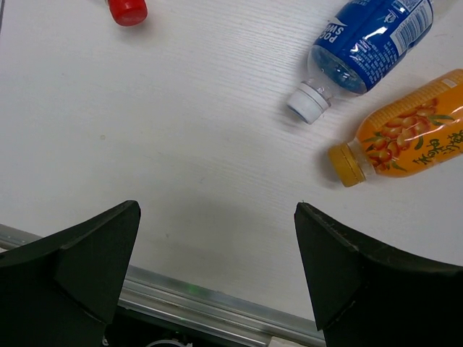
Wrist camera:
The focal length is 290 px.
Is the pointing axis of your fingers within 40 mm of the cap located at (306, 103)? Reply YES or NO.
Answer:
NO
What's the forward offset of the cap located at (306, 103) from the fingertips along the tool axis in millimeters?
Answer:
108 mm
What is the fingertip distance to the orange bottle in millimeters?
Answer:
164 mm
